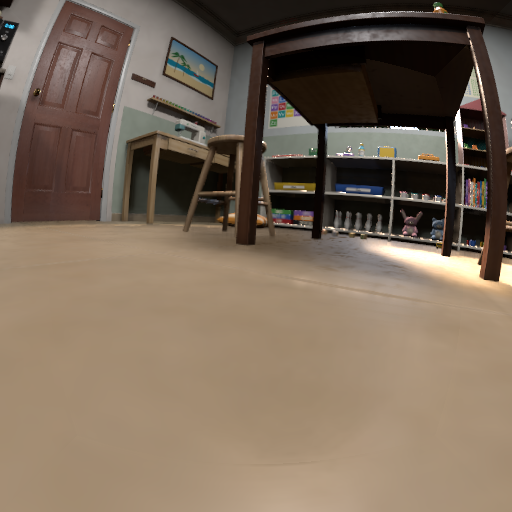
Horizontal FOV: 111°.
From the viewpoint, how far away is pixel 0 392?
0.07 metres

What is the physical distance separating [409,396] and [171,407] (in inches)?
4.54

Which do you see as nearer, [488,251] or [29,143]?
[488,251]

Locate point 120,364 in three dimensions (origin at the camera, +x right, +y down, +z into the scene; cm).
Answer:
(-7.3, 5.8, 12.2)

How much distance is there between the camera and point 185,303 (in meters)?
0.23

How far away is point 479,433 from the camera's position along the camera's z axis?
0.224ft

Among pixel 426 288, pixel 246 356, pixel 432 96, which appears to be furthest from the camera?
pixel 432 96

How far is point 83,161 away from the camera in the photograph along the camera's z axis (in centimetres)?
180.5

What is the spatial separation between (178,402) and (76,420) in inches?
1.81

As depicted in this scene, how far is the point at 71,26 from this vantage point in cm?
125.6

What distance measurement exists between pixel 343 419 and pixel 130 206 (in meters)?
2.58

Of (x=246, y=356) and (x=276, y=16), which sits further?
(x=276, y=16)

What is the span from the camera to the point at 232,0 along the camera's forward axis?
2183 mm

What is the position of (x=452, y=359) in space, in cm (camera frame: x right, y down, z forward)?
(13.6, 7.2, 13.8)

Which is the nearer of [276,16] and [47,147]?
[47,147]

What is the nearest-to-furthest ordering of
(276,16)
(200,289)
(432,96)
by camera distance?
(200,289)
(432,96)
(276,16)

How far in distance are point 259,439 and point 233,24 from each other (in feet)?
13.86

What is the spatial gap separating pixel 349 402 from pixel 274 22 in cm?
408.9

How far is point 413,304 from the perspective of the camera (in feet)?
0.89

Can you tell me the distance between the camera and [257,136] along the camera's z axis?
750 millimetres

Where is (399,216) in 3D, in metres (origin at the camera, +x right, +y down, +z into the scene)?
(1.397, -0.384, 2.302)

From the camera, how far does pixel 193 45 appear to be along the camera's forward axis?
2464 millimetres

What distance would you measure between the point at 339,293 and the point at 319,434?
236 millimetres
